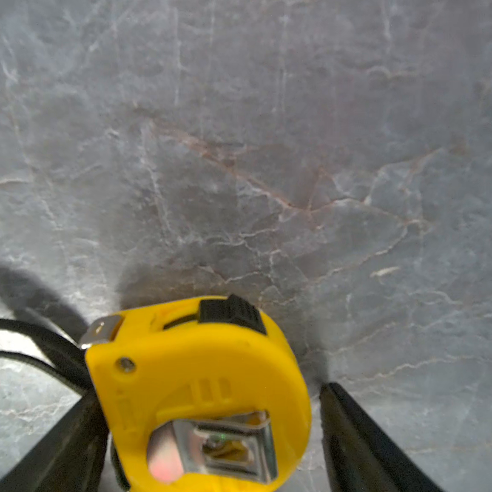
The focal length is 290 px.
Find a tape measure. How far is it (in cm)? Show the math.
Location: (199, 383)
Endpoints: (111, 432), (299, 370)
Span in the image = sqrt((299 - 111)^2 + (432 - 370)^2) = 198 px
Physical span ≈ 5.1 cm
Distance = focal length * physical span / span in the image = 290 * 5.1 / 198 = 7.5 cm
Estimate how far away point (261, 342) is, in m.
0.070
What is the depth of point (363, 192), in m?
0.082
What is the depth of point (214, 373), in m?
0.069
